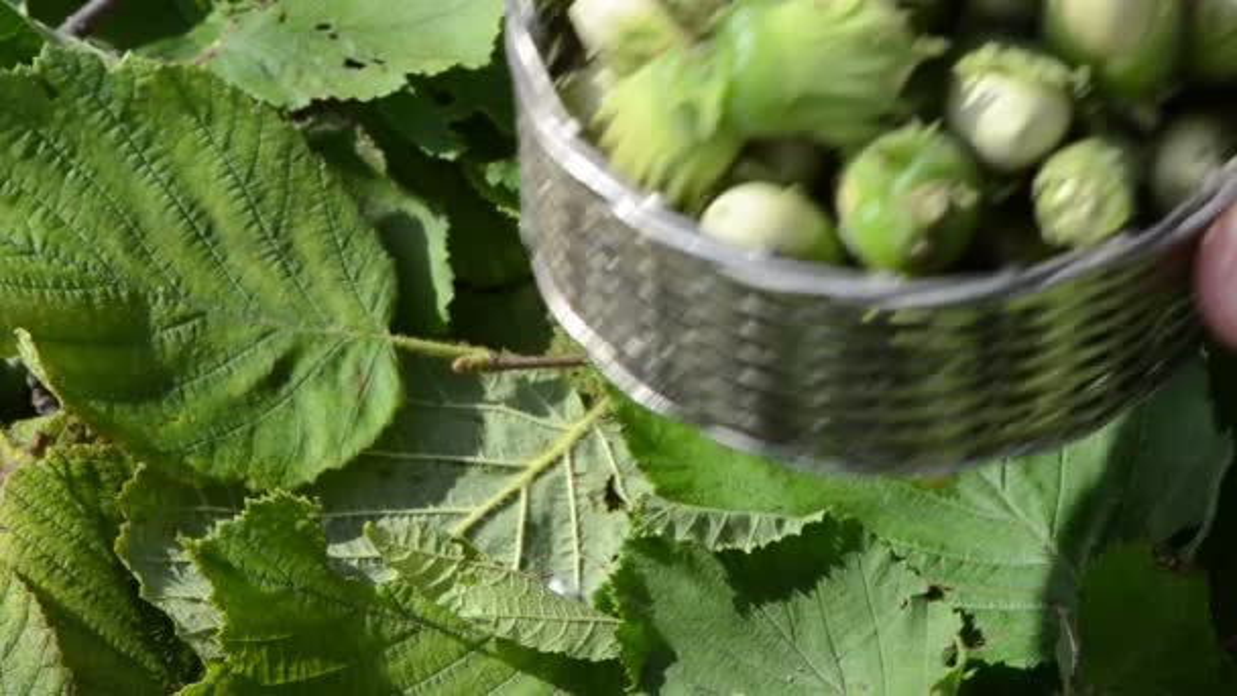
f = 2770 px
the green hazelnut husk located at column 670, row 127 width estimate - 2 cm
length of the hairy stem located at column 483, row 357 - 4 cm
estimated 3D distance, the hairy stem located at column 483, row 357 to the large green leaf located at column 989, row 507 - 10 cm
spatial distance the insect-eaten leaf located at column 430, row 493 to the green hazelnut husk located at column 670, row 127 - 15 cm
